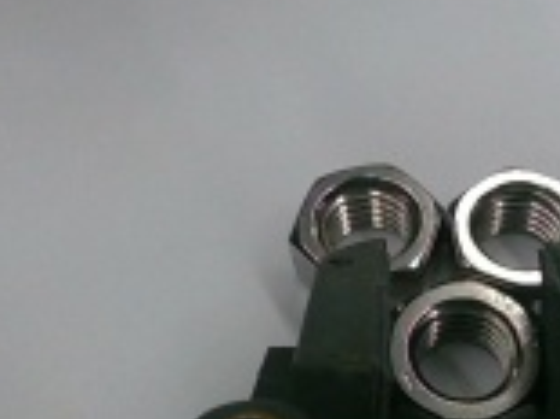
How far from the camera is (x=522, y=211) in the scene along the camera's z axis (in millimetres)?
102

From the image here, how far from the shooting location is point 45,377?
122 millimetres

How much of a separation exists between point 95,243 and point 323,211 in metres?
0.048

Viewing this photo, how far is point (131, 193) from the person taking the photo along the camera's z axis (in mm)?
140

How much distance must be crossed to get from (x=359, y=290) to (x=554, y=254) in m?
0.024

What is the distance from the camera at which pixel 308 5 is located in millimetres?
162

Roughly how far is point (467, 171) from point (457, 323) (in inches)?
1.71

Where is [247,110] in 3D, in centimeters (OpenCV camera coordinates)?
(-0.5, -1.8, 14.8)

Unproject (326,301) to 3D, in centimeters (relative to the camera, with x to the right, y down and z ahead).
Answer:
(0.5, 1.0, 8.3)

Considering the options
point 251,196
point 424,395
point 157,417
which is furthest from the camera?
point 251,196

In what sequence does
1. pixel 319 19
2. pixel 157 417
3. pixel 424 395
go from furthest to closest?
1. pixel 319 19
2. pixel 157 417
3. pixel 424 395

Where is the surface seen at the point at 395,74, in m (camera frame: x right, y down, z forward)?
(0.022, -0.025, 0.148)

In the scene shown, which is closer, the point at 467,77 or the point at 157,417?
the point at 157,417

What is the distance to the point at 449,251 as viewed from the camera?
0.333ft

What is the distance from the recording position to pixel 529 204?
0.101 m

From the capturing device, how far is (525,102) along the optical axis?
0.458 feet

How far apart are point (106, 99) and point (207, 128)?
22 mm

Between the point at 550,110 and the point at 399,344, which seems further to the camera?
the point at 550,110

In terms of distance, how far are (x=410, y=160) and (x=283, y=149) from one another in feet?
0.074

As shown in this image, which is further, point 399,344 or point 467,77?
point 467,77

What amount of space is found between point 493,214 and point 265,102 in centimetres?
5.9

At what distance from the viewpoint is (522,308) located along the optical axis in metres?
0.091

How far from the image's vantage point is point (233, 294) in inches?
4.95
